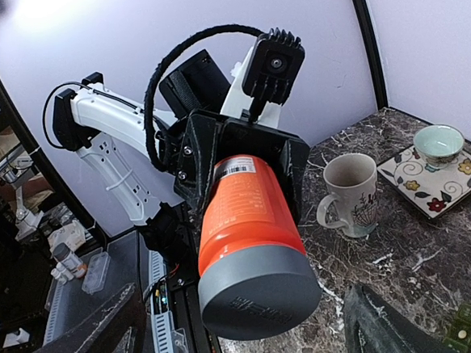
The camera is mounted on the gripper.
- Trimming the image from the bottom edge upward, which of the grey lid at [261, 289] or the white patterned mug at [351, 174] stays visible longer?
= the white patterned mug
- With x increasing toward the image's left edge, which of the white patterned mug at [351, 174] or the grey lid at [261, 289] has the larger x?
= the grey lid
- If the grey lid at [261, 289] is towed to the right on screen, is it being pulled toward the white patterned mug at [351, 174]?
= yes
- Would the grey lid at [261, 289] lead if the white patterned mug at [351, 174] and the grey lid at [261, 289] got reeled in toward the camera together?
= yes
